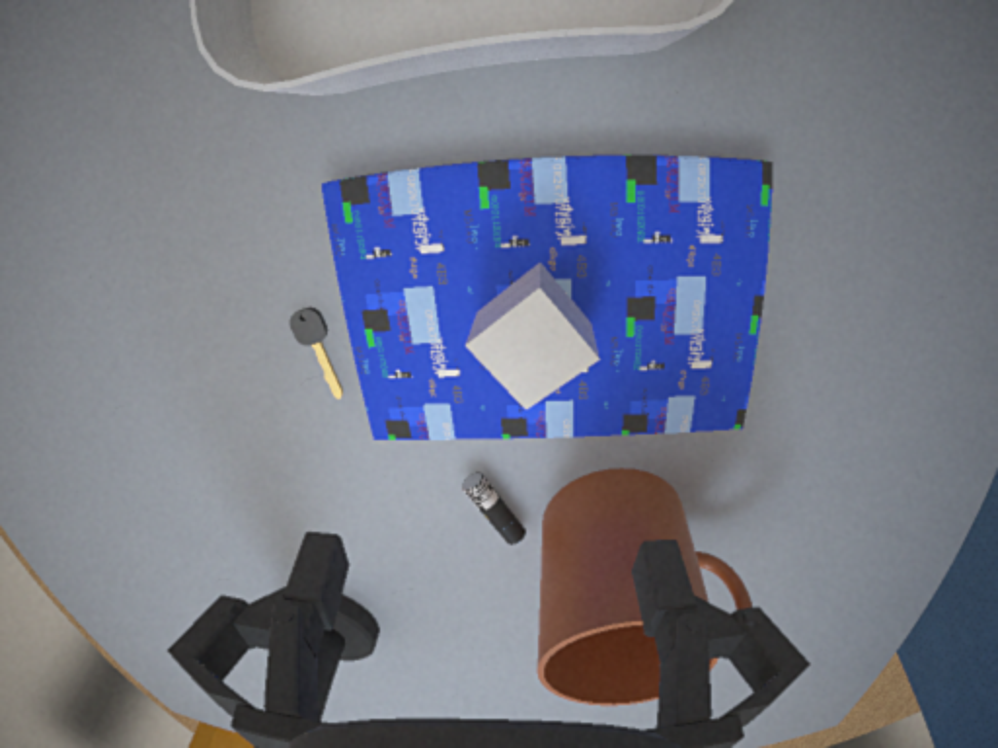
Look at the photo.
Along the gripper's own axes, the book is offset from the fingertips by 1.9 in to the right, 1.7 in up and 4.8 in forward.
The lateral move that lines the hand up with the mug is 1.8 in to the right.
In the wrist camera view, aligning the jaws with the cube takes a move of 0.6 in to the right and 0.8 in up.
The key sits 6.5 in from the gripper's fingertips.
